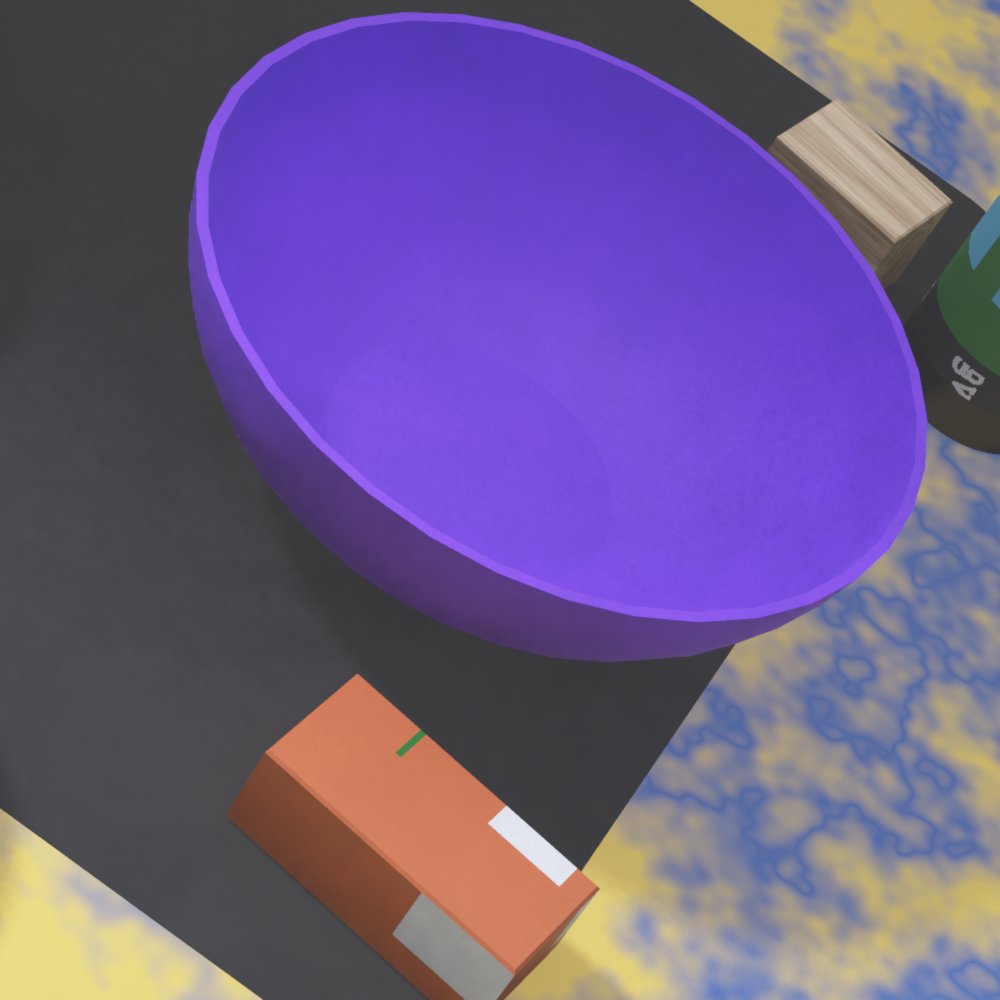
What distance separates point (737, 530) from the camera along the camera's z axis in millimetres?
956

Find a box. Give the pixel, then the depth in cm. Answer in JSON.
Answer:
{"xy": [410, 849], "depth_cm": 83.1}

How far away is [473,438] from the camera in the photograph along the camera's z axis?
95.9 centimetres

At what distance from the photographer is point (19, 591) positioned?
0.868 metres

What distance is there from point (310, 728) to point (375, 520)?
0.050 m

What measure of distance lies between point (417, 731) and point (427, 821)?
0.025 metres

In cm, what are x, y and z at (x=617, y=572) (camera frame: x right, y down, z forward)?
(3.0, 1.9, 94.7)

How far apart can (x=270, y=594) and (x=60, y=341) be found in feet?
0.284

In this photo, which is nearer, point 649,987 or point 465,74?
point 649,987

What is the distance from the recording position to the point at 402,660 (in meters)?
0.904

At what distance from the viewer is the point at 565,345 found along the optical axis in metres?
0.991

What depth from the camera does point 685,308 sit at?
99.2cm

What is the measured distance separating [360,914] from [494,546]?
131mm

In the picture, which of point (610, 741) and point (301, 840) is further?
point (610, 741)

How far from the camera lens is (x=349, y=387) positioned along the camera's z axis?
95.2 cm

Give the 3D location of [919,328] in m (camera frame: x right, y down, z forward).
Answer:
(0.119, -0.048, 1.044)

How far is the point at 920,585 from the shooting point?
39.42 inches

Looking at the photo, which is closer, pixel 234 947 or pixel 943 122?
pixel 234 947
